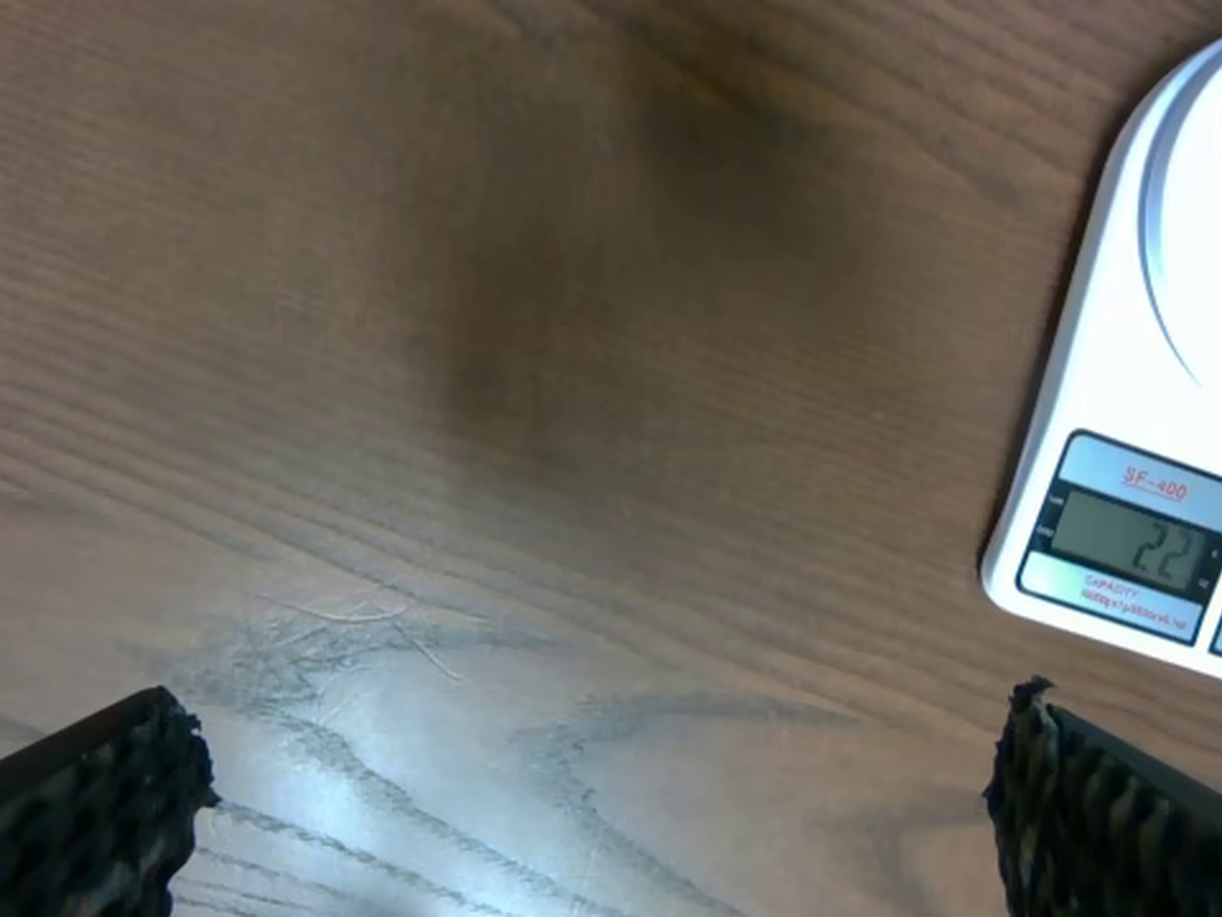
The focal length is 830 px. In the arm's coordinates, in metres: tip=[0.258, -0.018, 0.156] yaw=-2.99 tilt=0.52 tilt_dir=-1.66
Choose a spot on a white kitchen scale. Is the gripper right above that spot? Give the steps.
White kitchen scale: pixel (1205, 531)
Going straight down, the gripper lands at: (531, 590)
Error right in the picture: about 0.217 m
Error up in the picture: about 0.021 m
Picture right, in the arm's axes = (cos(yaw), sin(yaw)) = (cos(-2.99), sin(-2.99)) = (-0.989, -0.151)
Picture up, in the arm's axes = (-sin(yaw), cos(yaw)) = (0.151, -0.989)
Move = error right * picture right + error up * picture up = 0.217 * (-0.989, -0.151) + 0.021 * (0.151, -0.989) = (-0.211, -0.054) m
New position = tip + move = (0.258, -0.018) + (-0.211, -0.054) = (0.047, -0.072) m
Length of the move = sqrt((-0.211)^2 + (-0.054)^2) = 0.218 m
Lined up (within 0.02 m)? 0.218 >= 0.02, so no
